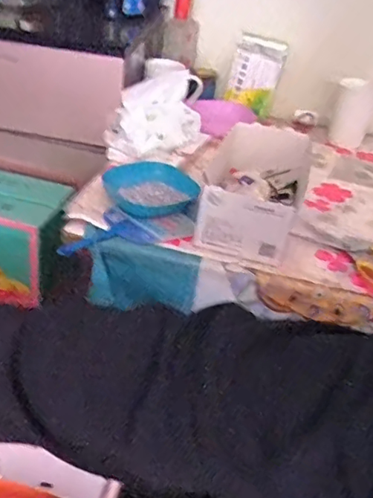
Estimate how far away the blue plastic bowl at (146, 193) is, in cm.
85.6
